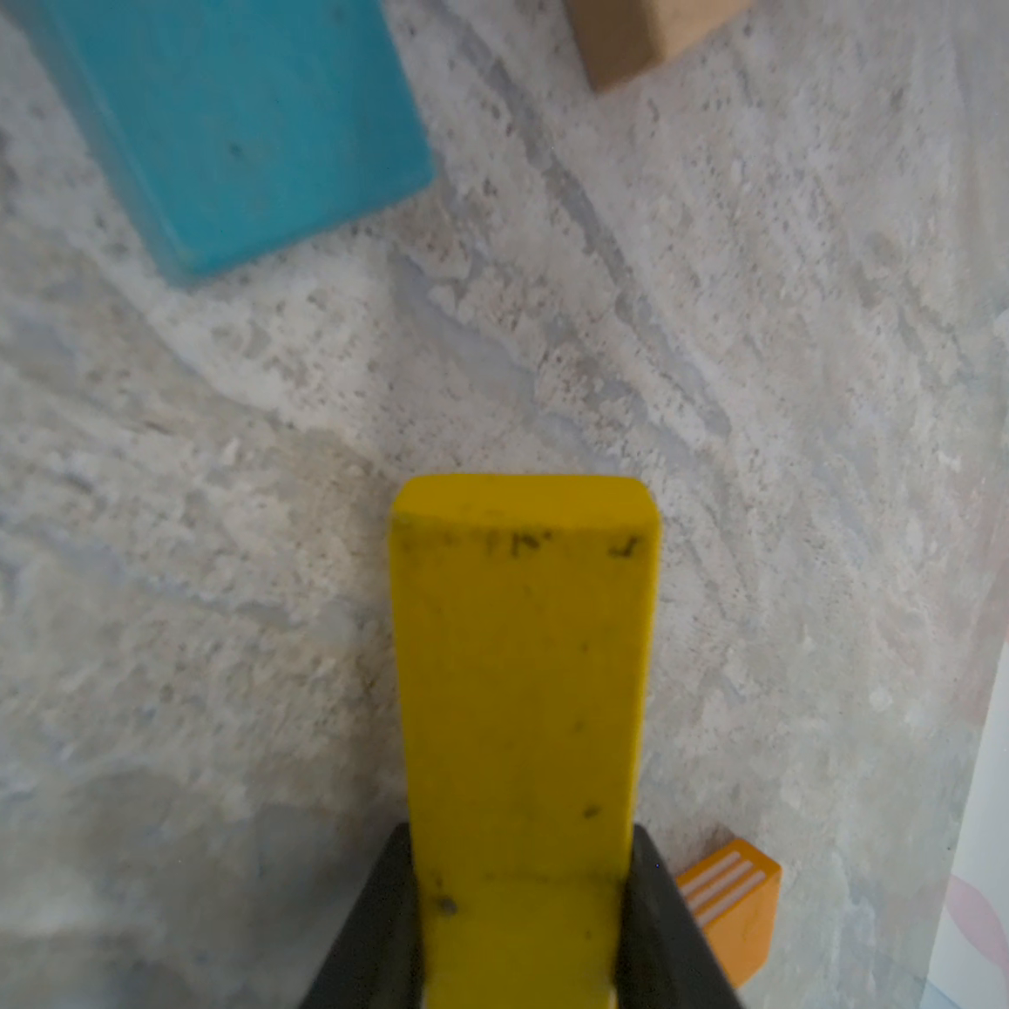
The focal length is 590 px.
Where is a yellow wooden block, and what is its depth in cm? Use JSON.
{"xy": [519, 557], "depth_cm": 6.3}
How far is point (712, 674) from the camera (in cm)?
14.4
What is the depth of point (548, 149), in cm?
8.9
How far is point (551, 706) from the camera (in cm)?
6.9
